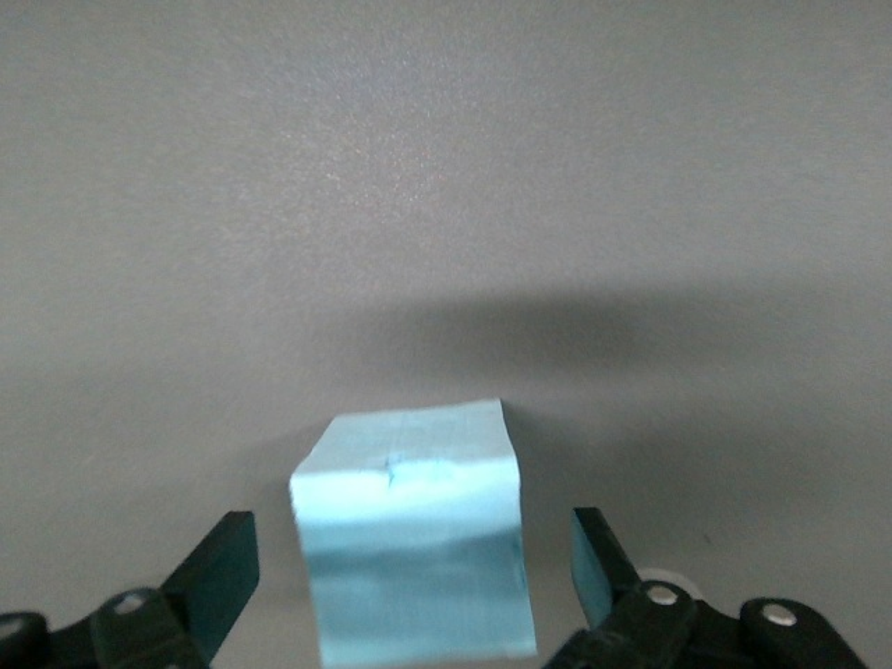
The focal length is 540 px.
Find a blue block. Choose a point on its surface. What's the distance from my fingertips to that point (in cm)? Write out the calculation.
Where the fingertips would meet: pixel (416, 544), depth ~ 16.4 cm
Blue block: pixel (407, 495), depth ~ 14.0 cm
Ahead = object depth - fingertip depth = 14.0 - 16.4 = -2.4 cm
Right of the fingertips ~ -0.1 cm
Down from the fingertips ~ -2.2 cm
Straight-line distance = sqrt(ahead**2 + right**2 + down**2) = sqrt((-2.4)**2 + (-0.1)**2 + (-2.2)**2) = 3.3 cm
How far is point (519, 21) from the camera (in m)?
0.172
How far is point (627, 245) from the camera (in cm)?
18.1
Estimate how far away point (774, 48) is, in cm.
17.1
